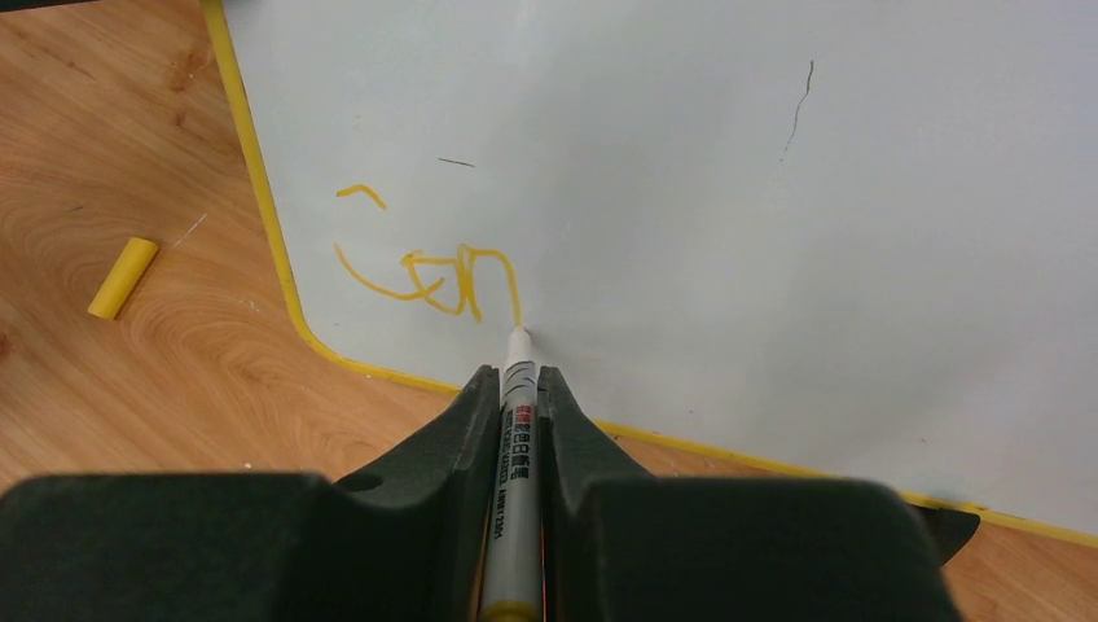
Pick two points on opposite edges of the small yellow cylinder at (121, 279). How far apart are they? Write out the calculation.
Actual span ~ 4.2 cm
Endpoints: (100, 316), (146, 239)
Apparent span = sqrt((146 - 100)**2 + (316 - 239)**2) = 90 px
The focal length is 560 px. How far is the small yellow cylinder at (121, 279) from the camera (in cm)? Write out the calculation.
Distance from the camera = focal length * actual span / apparent span = 560 * 4.2 / 90 = 26.1 cm
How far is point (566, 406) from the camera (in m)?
0.115
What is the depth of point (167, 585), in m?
0.031
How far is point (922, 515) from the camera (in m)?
0.210
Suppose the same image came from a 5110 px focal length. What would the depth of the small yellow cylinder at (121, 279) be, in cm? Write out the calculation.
Distance from the camera = focal length * actual span / apparent span = 5110 * 4.2 / 90 = 238.5 cm
